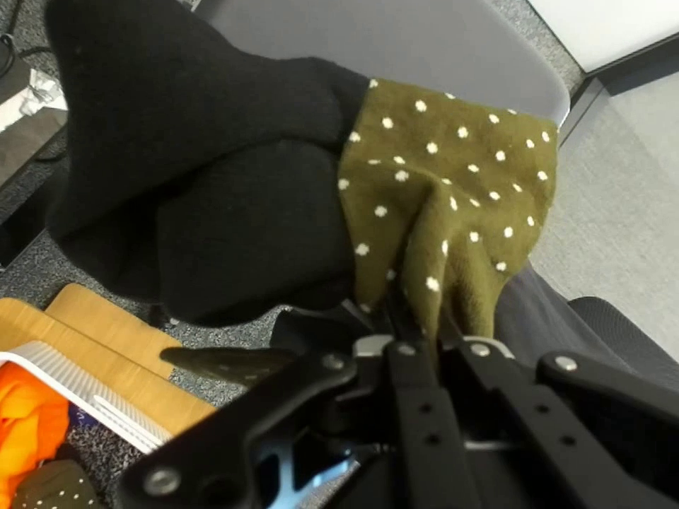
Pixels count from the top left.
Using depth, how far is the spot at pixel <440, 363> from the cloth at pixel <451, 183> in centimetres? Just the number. 6.0
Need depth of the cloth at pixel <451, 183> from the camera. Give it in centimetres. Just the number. 17.0
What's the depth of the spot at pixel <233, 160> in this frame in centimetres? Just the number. 15.6
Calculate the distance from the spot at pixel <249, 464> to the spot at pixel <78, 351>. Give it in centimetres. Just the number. 55.9
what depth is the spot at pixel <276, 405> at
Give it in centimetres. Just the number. 10.4
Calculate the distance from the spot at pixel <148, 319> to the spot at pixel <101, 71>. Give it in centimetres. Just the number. 116.2
